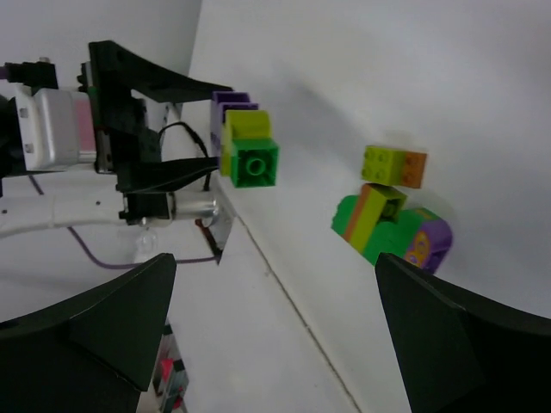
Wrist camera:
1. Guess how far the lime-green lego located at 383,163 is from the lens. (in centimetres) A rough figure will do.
30 centimetres.
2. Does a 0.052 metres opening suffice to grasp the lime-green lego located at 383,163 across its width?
Yes.
